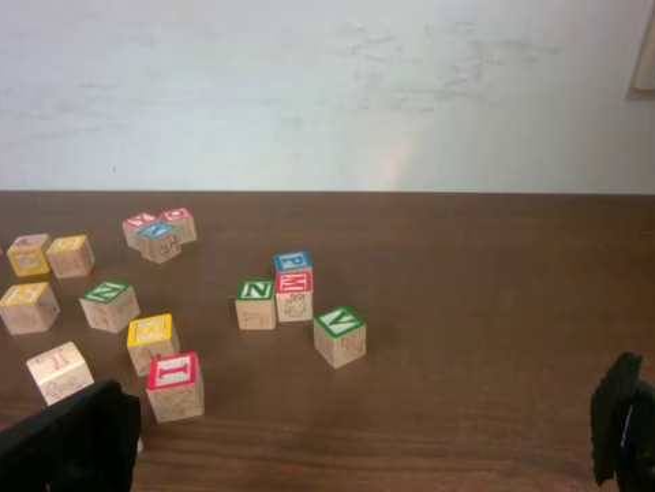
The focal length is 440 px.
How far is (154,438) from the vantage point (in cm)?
28.9

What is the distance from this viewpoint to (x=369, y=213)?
0.571m

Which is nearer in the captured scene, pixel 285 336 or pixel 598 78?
pixel 285 336

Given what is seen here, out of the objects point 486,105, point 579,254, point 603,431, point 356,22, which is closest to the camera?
point 603,431

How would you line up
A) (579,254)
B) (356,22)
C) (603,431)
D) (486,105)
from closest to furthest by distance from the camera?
(603,431) < (579,254) < (356,22) < (486,105)

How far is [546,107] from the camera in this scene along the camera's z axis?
565 millimetres

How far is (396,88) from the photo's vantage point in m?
0.563

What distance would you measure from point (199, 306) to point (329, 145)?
300 millimetres

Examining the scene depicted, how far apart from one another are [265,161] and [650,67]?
1.663ft

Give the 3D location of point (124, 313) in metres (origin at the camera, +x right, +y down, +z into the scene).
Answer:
(-0.172, 0.058, 0.382)

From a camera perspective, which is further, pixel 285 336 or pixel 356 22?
pixel 356 22

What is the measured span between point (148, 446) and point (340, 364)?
140 mm

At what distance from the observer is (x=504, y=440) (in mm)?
277

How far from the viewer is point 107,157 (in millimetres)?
632

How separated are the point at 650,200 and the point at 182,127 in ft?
2.138

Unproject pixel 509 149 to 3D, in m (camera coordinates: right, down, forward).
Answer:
(0.249, -0.131, 0.595)

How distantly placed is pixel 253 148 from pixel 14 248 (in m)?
0.299

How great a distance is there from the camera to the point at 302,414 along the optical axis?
11.84 inches

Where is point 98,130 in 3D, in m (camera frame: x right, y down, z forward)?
(-0.312, -0.158, 0.613)

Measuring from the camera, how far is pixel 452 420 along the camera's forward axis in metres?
0.293

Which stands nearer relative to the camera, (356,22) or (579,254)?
(579,254)

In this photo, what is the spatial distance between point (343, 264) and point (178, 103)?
1.054ft

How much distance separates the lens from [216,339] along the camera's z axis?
37.0cm
